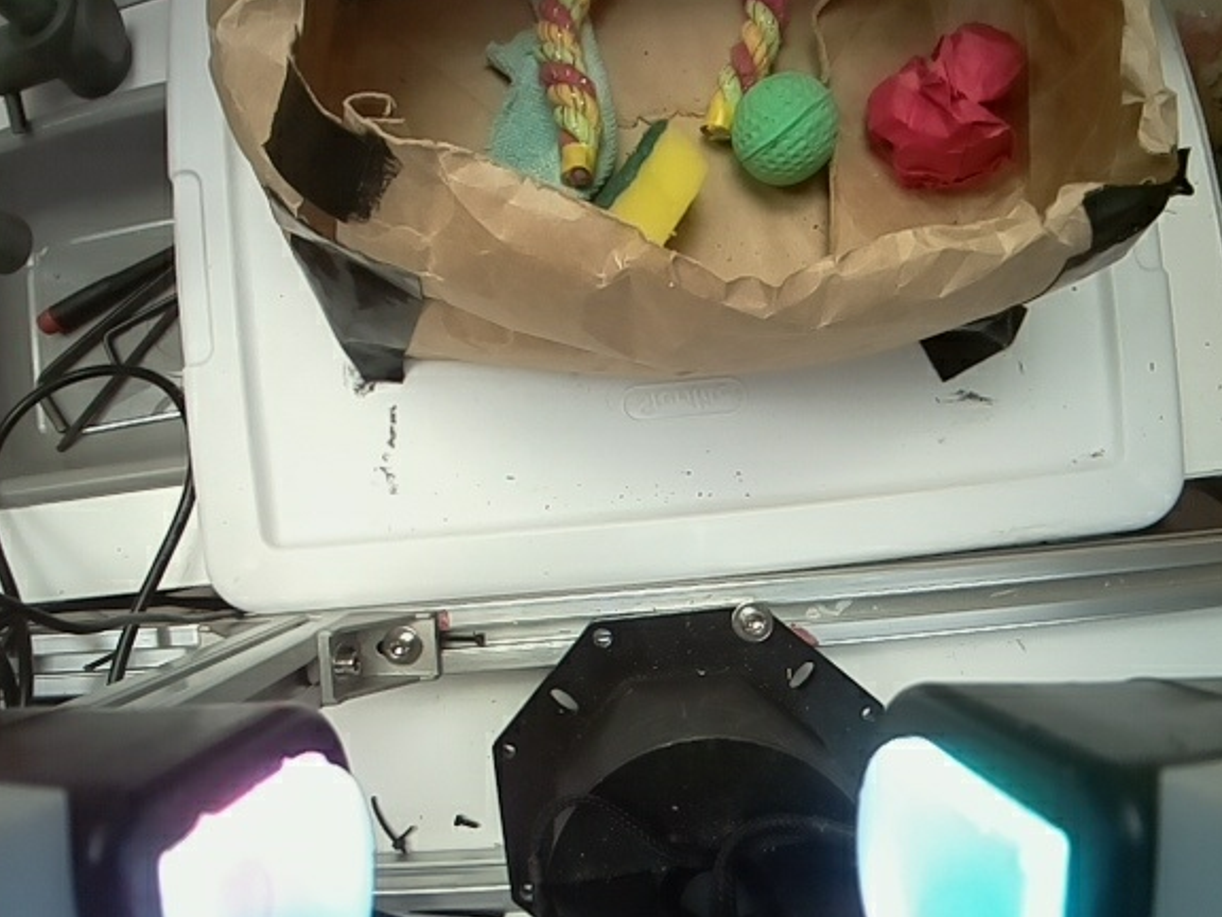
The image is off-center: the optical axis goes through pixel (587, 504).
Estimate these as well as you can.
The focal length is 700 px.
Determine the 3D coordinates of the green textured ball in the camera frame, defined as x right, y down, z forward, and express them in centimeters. (7.0, -13.3, 24.6)
